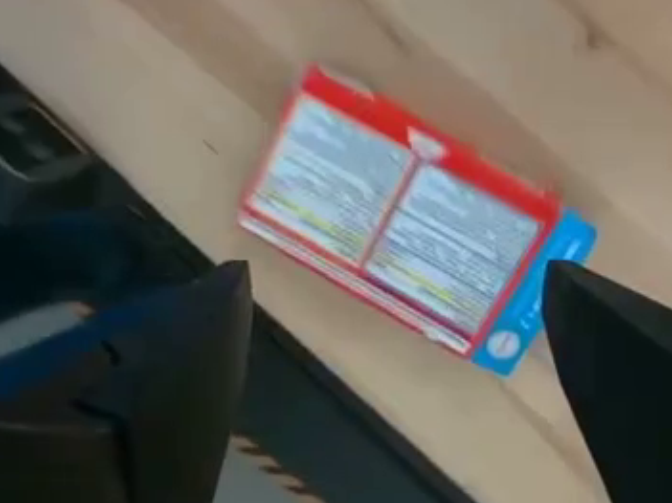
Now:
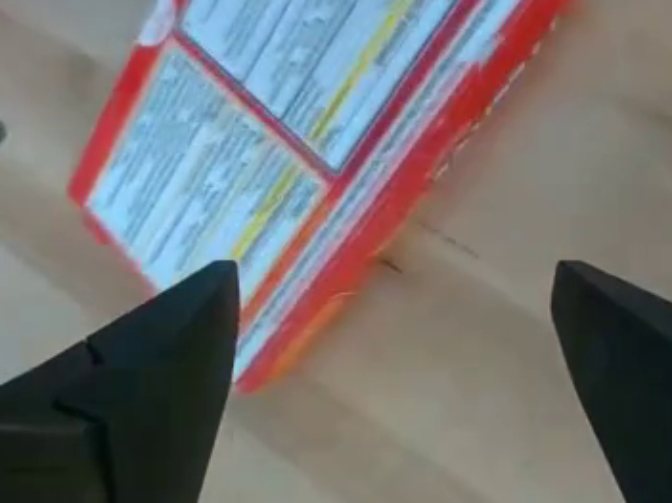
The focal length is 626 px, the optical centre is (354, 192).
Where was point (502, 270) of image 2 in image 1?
[468, 47]
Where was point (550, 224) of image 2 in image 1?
[500, 27]
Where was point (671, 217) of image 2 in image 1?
[558, 36]
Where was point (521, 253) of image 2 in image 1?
[481, 40]
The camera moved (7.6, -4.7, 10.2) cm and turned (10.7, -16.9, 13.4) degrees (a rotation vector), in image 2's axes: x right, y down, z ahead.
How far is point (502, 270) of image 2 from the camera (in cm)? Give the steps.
Same point in image 1: (468, 47)
Lens distortion: small
Corrected for the turn = (468, 47) rotated by (-10.7, 16.9, -13.4) degrees = (641, 112)
Shift in y = 112 - 270 = -158 px
Pixels from centre = 112 - 192 = -80 px
Depth = (focal length * move down - pixels from centre * move ahead) / shift = (626 * (-4.7) - (-80) * 10.2) / (-158) = (-2942.2 - (-816)) / (-158) = -2126.2 / (-158) = 13.5 cm
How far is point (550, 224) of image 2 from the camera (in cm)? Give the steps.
Same point in image 1: (500, 27)
Lens distortion: small
Corrected for the turn = (500, 27) rotated by (-10.7, 16.9, -13.4) degrees = (670, 82)
Shift in y = 82 - 224 = -142 px
Pixels from centre = 82 - 192 = -110 px
Depth = (focal length * move down - pixels from centre * move ahead) / shift = (626 * (-4.7) - (-110) * 10.2) / (-142) = (-2942.2 - (-1122)) / (-142) = -1820.2 / (-142) = 12.8 cm
